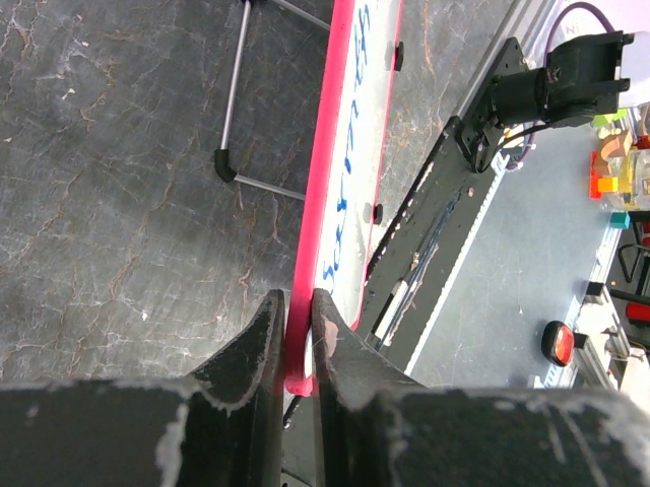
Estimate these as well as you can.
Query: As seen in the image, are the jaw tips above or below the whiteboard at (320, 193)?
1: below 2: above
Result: 1: below
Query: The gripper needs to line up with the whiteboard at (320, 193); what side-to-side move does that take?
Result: right by 0.007 m
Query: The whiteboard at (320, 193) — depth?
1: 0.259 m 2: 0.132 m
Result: 2: 0.132 m
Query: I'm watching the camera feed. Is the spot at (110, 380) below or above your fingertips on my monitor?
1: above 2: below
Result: 2: below
